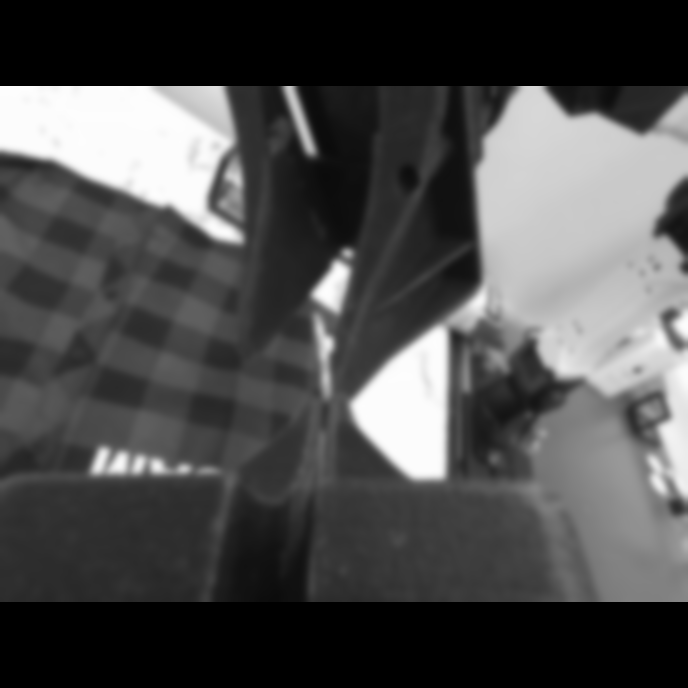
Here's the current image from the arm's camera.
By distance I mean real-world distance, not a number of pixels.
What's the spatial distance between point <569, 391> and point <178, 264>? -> about 503 millimeters
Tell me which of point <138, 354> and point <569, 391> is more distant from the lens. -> point <569, 391>
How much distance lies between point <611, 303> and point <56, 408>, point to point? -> about 532 millimeters
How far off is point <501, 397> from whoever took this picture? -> about 607 millimeters
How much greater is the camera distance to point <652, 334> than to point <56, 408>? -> about 469 millimeters
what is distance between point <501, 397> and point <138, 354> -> about 476 millimeters
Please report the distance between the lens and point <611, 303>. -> about 449 millimeters
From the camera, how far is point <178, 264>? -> about 474 millimeters
